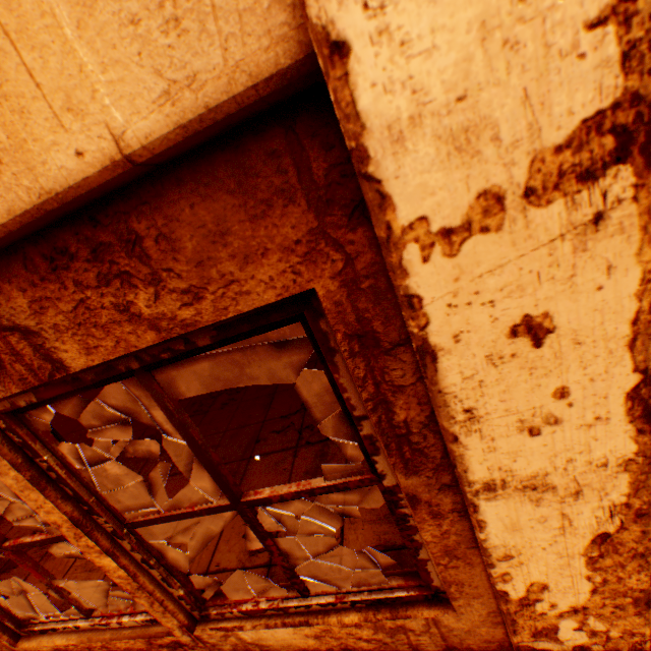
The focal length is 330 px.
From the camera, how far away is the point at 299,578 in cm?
155

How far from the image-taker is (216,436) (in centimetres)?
410

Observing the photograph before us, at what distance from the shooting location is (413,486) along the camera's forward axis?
1.08m

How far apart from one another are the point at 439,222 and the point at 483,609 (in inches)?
65.3

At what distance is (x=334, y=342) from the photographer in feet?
3.05

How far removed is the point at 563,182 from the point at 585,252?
121 millimetres

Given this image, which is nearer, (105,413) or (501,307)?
(501,307)

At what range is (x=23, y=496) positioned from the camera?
4.35ft

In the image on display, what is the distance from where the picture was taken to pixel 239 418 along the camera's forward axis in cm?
426

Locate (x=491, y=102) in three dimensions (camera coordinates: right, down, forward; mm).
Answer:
(227, -305, 445)

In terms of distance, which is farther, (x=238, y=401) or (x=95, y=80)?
(x=238, y=401)

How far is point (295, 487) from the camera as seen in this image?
1.27 meters

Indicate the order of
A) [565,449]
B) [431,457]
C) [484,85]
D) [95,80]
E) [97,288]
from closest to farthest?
[484,85] < [95,80] < [565,449] < [97,288] < [431,457]

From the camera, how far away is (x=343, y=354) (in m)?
0.89

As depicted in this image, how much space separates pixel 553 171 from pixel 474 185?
109 millimetres

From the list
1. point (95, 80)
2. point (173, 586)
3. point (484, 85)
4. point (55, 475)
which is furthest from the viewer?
point (173, 586)

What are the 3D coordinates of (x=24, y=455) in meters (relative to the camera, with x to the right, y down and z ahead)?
(-1.18, 0.51, 1.27)

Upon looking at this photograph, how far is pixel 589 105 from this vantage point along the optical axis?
436mm

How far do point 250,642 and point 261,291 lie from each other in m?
1.98

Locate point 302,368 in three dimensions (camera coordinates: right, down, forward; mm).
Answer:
(-336, 636, 4785)

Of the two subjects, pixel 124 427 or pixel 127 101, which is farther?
pixel 124 427

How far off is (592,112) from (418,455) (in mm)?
900

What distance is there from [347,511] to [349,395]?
1934mm
